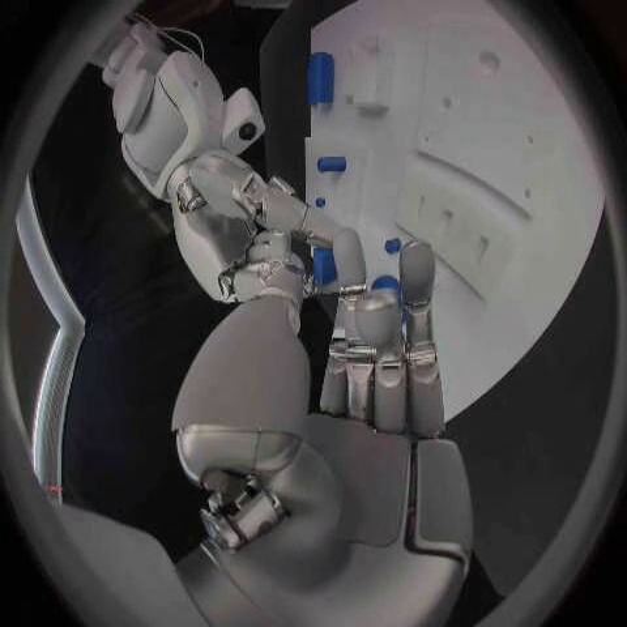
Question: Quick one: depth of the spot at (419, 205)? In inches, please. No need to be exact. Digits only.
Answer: 6

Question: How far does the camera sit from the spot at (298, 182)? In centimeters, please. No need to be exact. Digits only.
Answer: 37

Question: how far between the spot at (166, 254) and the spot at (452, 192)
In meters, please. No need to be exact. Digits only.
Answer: 1.69

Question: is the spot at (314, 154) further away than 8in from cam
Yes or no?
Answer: Yes

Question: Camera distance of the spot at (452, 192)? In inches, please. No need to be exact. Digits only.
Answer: 4

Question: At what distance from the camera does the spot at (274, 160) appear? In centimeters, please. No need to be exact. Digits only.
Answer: 47

